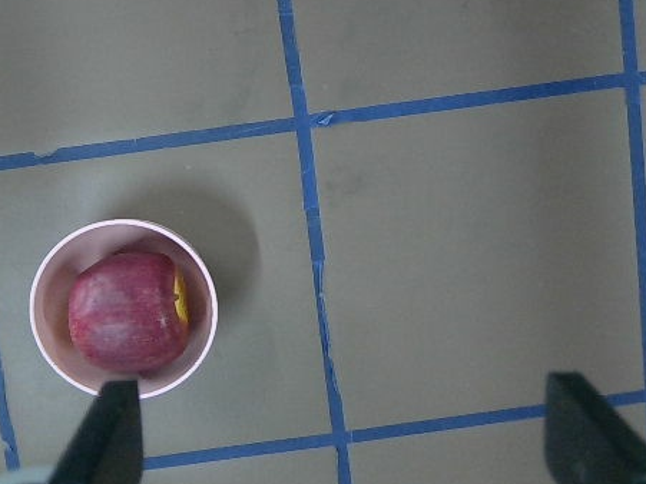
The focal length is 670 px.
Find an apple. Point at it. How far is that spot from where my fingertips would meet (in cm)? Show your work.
Where the fingertips would meet: at (338, 392), depth ≈ 16.0 cm
Apple: at (129, 314), depth ≈ 42.4 cm
Forward = object depth − fingertip depth = 42.4 − 16.0 = 26.4 cm
Right of the fingertips ≈ -11.3 cm
Down from the fingertips ≈ 4.5 cm
Distance = √(forward² + right² + down²) = √(26.4² + (-11.3)² + 4.5²) = 29.1 cm
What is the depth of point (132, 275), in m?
0.431
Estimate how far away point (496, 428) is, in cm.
50.0
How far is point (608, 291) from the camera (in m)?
0.489
